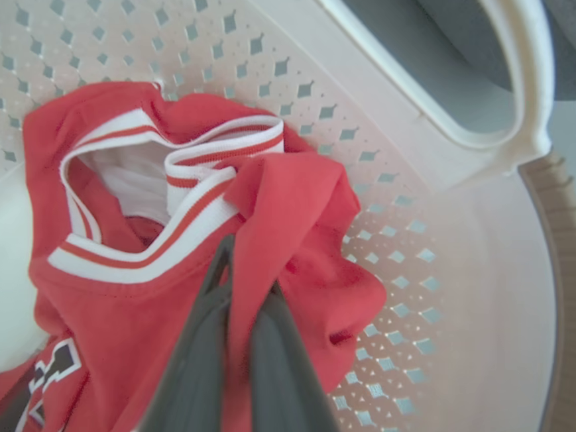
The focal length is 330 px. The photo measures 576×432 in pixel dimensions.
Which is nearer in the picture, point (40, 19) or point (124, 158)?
point (40, 19)

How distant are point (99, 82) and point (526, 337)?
0.670 feet

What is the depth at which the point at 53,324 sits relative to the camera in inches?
5.80

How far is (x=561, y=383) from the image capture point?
0.101 metres

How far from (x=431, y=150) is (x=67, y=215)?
16.8cm

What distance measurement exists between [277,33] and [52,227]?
0.466ft

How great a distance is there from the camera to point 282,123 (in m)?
0.139

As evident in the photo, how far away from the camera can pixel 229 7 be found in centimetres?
11.4

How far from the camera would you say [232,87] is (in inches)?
5.56

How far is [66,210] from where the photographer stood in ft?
0.493

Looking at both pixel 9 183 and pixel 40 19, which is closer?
pixel 40 19

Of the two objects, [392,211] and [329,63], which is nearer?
[329,63]

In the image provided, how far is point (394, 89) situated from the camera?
4.62 inches

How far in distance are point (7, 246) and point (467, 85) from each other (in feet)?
1.166

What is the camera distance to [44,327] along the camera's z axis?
0.477 feet

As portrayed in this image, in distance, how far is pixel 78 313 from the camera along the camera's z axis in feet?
0.437

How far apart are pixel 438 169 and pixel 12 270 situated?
8.44 inches

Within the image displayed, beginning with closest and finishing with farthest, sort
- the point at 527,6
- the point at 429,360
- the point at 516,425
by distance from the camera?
the point at 527,6 → the point at 516,425 → the point at 429,360

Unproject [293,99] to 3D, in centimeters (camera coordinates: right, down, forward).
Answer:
(0.2, -4.7, 13.4)

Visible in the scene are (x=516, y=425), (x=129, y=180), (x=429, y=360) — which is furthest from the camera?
(x=129, y=180)

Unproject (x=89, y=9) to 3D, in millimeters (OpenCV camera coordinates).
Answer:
(-75, -80, 114)

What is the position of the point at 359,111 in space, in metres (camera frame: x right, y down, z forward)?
(0.026, -0.039, 0.127)
